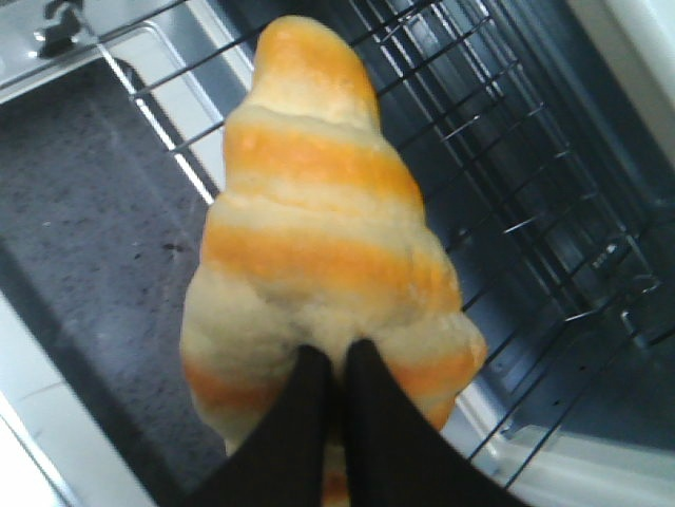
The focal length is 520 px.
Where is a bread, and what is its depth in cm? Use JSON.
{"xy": [322, 256], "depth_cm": 11.0}
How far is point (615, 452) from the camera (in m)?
0.175
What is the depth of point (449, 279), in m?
0.128
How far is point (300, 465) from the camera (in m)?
0.070
